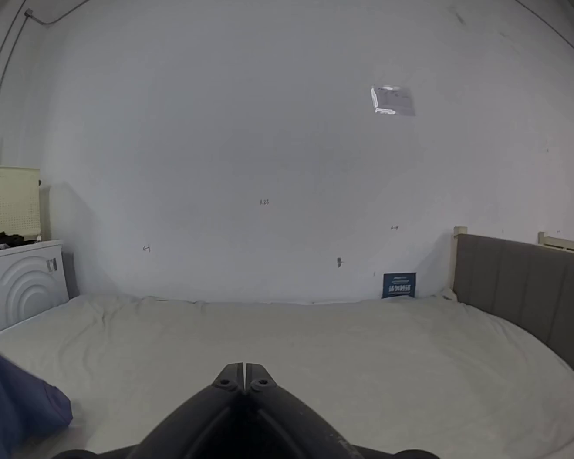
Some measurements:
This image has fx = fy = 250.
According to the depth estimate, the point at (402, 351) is 0.60 m from the camera.
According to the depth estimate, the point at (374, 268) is 1.13 m from the camera.
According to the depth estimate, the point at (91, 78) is 1.14 m from the camera.
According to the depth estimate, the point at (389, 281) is 1.13 m from the camera.
